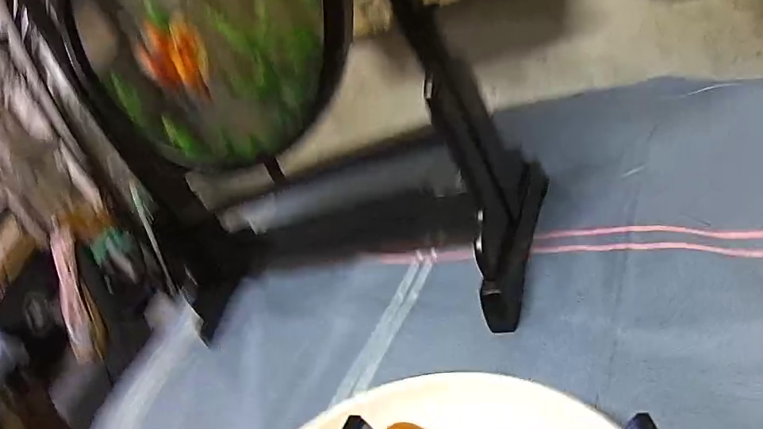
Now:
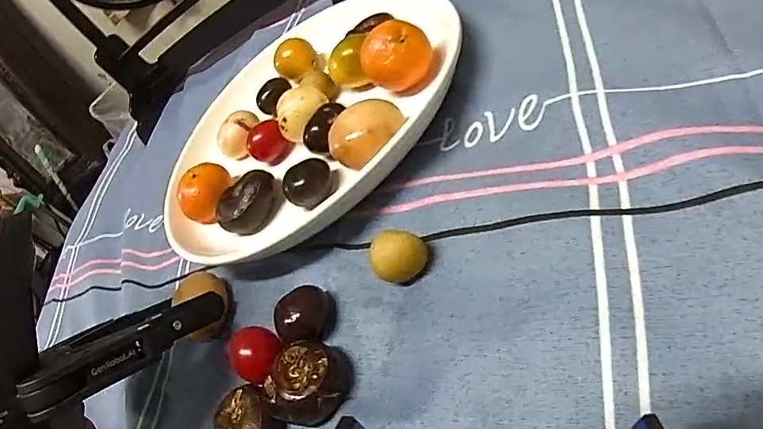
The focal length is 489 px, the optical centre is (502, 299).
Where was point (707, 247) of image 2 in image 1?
out of view
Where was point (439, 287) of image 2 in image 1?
out of view
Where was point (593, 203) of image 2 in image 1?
out of view
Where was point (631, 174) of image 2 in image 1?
out of view
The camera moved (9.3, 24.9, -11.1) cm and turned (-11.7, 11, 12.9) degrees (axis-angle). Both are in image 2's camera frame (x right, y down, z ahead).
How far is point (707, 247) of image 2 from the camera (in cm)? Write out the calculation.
Match in image 1: out of view, so can't triangulate
Depth ~ 17.7 cm
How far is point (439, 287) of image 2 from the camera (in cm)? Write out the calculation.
Match in image 1: out of view, so can't triangulate
Depth ~ 22.3 cm
